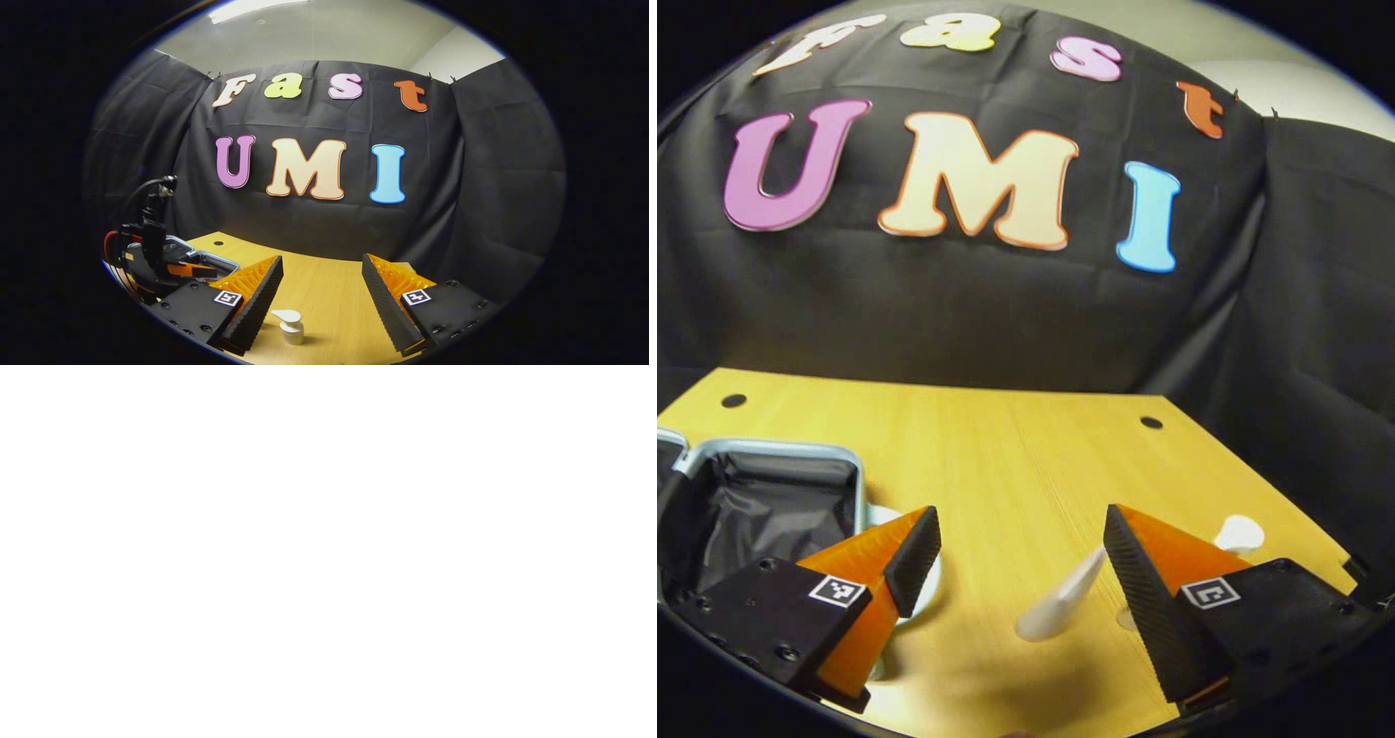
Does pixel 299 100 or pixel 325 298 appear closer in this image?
pixel 325 298

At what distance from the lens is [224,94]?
0.818m

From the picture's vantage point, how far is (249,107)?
0.788 meters

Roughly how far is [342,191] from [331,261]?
39.8 centimetres

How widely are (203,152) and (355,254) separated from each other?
1.117m

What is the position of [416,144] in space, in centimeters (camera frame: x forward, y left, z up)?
(69.7, -45.6, 24.0)

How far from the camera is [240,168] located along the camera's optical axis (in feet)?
2.470

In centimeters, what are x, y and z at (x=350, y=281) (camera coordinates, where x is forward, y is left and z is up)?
(55.8, -10.5, -43.8)

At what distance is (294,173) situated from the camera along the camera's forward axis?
0.742m

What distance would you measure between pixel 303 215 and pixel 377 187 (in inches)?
14.44

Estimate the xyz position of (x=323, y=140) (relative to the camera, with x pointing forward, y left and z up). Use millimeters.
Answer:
(748, 6, 252)

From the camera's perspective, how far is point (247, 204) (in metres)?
0.762

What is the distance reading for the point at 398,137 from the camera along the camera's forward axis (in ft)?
2.335

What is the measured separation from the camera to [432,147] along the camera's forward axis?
680 mm

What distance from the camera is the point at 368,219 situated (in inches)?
27.86

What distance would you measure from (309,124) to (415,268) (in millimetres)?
1043

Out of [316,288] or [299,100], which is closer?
[316,288]

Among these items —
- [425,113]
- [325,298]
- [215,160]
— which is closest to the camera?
[325,298]

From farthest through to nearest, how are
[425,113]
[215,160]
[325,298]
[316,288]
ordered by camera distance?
1. [215,160]
2. [425,113]
3. [316,288]
4. [325,298]

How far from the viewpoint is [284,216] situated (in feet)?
2.464

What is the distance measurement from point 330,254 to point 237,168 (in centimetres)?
69.9

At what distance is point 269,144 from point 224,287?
787 mm
